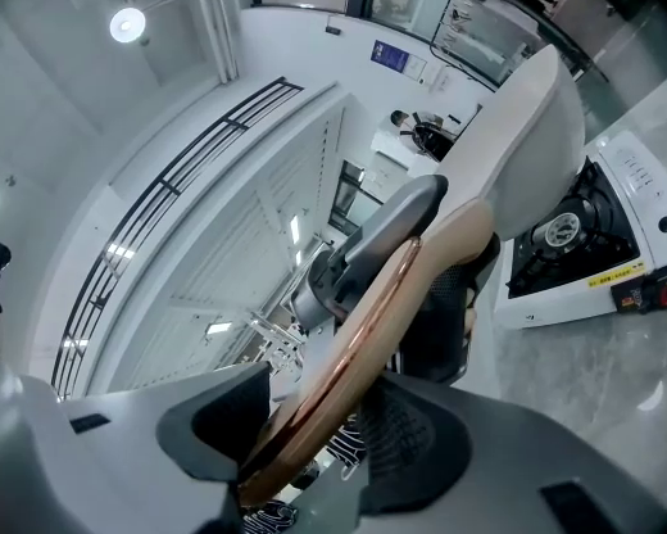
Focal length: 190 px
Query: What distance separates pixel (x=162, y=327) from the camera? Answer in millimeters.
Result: 1886 mm from the camera.
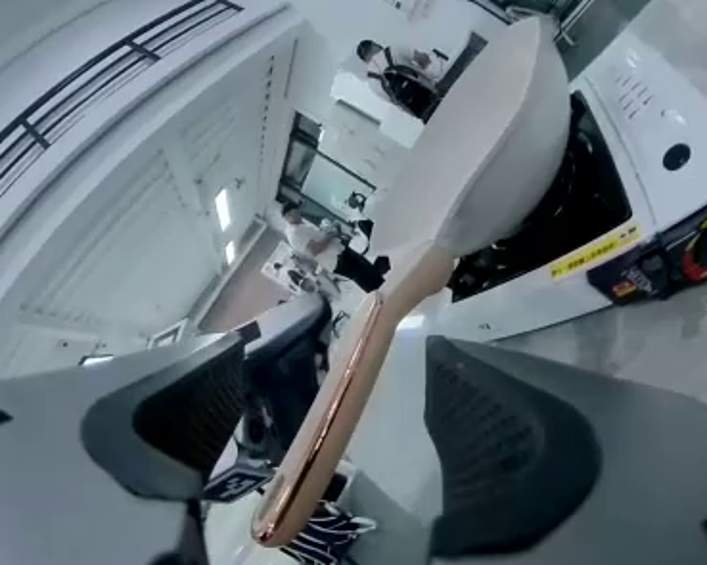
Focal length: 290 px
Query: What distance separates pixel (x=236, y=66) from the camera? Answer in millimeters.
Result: 1706 mm from the camera.
